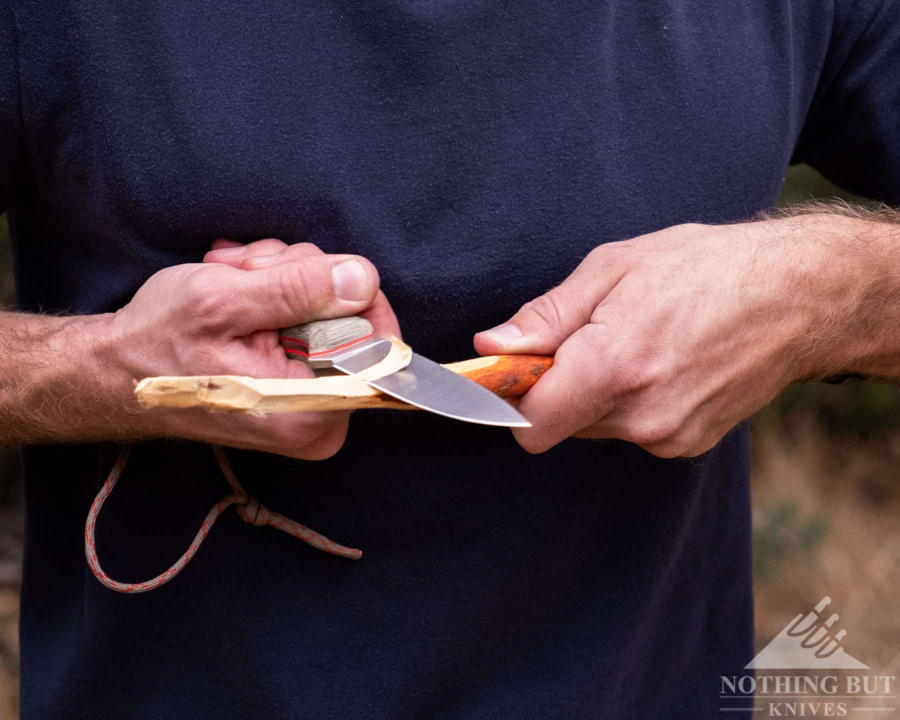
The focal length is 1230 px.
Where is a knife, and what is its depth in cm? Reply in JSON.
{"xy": [404, 382], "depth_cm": 57.4}
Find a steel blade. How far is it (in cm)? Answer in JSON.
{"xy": [440, 392], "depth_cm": 57.0}
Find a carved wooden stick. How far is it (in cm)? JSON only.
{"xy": [328, 387], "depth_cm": 55.6}
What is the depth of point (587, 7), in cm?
71.4
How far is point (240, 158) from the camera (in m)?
0.655
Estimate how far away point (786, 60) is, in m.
0.770
